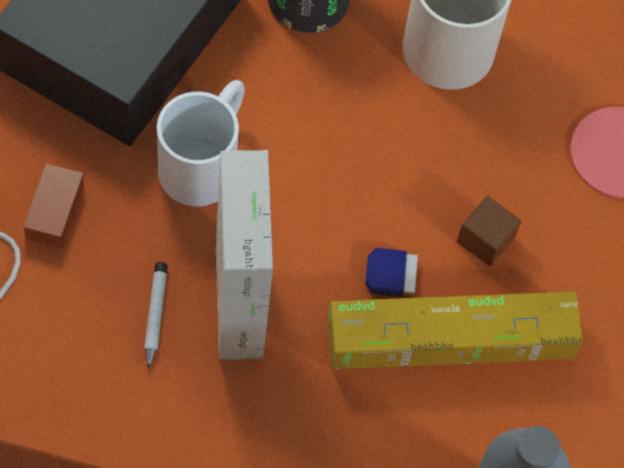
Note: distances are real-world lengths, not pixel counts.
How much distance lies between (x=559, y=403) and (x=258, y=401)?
0.25 meters

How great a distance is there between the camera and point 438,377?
1.63 metres

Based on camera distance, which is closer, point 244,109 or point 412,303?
point 412,303

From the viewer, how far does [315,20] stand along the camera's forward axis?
5.688ft

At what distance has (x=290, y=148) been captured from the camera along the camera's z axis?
1.71 m

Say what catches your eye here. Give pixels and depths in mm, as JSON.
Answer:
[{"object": "box", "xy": [453, 330], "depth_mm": 1604}, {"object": "pen", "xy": [155, 311], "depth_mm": 1624}]

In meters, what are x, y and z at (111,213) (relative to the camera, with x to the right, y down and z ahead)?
(-0.170, -0.018, 1.671)

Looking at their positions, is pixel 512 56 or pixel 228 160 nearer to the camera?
pixel 228 160

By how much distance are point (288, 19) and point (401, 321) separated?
1.013ft

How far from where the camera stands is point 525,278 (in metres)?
1.67

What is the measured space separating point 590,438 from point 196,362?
329mm

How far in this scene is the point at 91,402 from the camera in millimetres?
1599

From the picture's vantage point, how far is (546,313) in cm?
161.5

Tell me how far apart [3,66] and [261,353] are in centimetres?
34.6

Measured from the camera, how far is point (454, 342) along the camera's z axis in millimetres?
1599

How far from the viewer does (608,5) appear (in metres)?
1.79

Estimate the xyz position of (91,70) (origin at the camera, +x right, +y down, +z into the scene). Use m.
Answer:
(-0.184, -0.136, 1.639)

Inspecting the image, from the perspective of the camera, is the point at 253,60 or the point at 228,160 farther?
the point at 253,60
